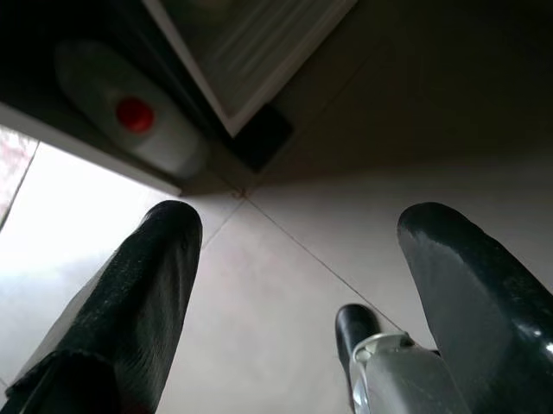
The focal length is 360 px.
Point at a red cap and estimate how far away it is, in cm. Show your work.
Position in the image: (138, 122)
Endpoints: (125, 126), (144, 102)
Span in the image = sqrt((144 - 125)**2 + (126 - 102)**2) = 31 px
Real span ~ 4.1 cm
Distance from the camera = focal length * real span / span in the image = 360 * 4.1 / 31 = 47.6 cm
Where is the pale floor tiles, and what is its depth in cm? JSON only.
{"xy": [276, 259], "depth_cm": 65.5}
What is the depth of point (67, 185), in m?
0.722
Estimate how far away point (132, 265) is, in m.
0.065
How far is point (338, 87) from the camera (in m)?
0.674
